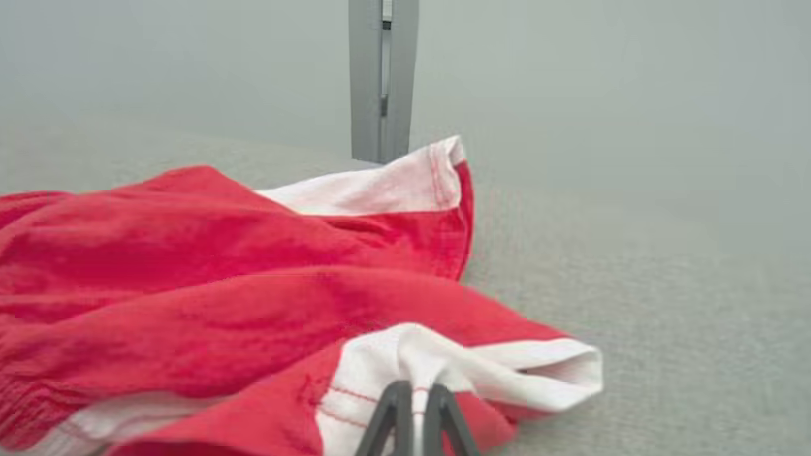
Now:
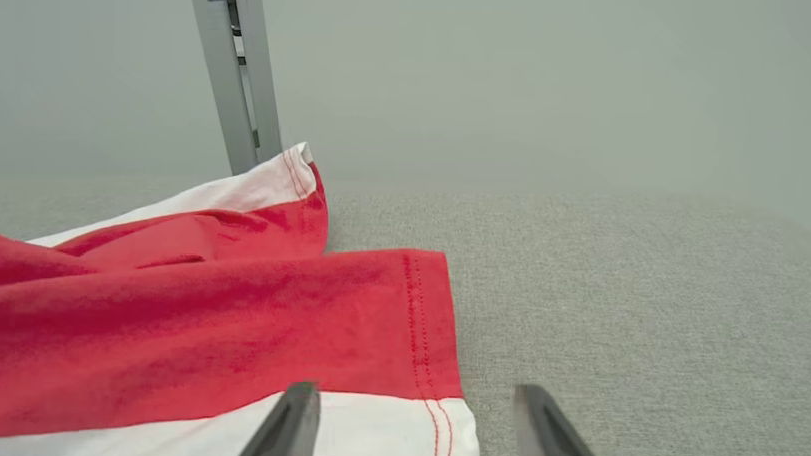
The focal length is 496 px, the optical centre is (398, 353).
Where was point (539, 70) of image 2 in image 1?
[728, 81]
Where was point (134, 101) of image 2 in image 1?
[264, 51]
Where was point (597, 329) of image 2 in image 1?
out of view
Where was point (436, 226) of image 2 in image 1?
[605, 270]
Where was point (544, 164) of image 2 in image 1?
[704, 190]
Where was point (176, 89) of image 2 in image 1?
[310, 44]
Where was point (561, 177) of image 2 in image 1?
[721, 209]
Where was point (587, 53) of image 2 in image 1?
[793, 70]
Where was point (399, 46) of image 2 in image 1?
[567, 29]
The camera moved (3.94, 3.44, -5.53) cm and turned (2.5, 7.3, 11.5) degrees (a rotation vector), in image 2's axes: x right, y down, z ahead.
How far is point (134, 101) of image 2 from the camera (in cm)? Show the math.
Match in image 1: (264, 51)
Lens distortion: small
Corrected for the turn = (264, 51) rotated by (-2.5, -7.3, -11.5) degrees = (140, 105)
Disparity in x = 140 - 134 = 6 px, too small to triangulate
Depth ~ 63.7 cm
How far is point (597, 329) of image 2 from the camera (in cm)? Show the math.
Match in image 1: out of view, so can't triangulate
Depth ~ 24.3 cm
